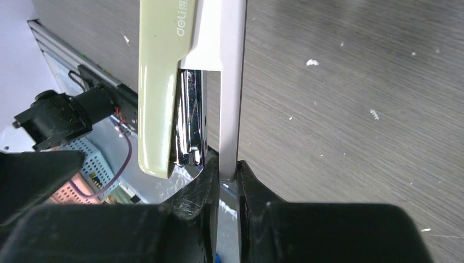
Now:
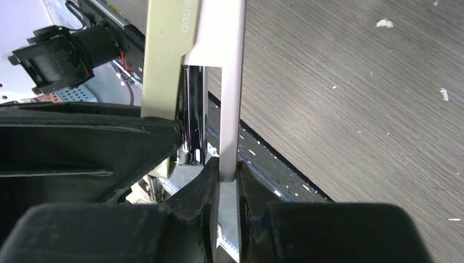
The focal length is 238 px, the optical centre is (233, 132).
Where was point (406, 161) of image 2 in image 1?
[367, 178]
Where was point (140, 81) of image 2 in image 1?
[135, 131]
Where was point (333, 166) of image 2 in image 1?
[310, 191]
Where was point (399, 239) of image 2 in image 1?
on the gripper
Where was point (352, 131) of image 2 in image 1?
[315, 155]
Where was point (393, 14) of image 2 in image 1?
[315, 55]
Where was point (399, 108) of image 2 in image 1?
[345, 130]
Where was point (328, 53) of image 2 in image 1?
[278, 90]
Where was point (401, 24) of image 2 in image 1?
[323, 61]
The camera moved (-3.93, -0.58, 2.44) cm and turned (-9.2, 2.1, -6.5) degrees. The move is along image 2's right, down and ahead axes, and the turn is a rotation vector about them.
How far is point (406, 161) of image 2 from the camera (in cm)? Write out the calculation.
Match in image 1: (367, 178)
Lens distortion: small
Without the rotation = (367, 178) rotated by (9.2, -2.1, 6.5) degrees = (349, 152)
Shift in x = 349 - 406 = -57 px
Pixels from centre = 349 - 233 = 116 px
Depth = (focal length * move right - pixels from centre * move ahead) / shift = (238 * (-3.93) - 116 * 2.44) / (-57) = (-935.34 - 283.04) / (-57) = -1218.38 / (-57) = 21.4 cm
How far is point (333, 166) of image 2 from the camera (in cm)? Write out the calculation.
Match in image 1: (310, 191)
Lens distortion: small
Without the rotation = (310, 191) rotated by (9.2, -2.1, 6.5) degrees = (294, 159)
Shift in x = 294 - 333 = -39 px
Pixels from centre = 294 - 233 = 61 px
Depth = (focal length * move right - pixels from centre * move ahead) / shift = (238 * (-3.93) - 61 * 2.44) / (-39) = (-935.34 - 148.84) / (-39) = -1084.18 / (-39) = 27.8 cm
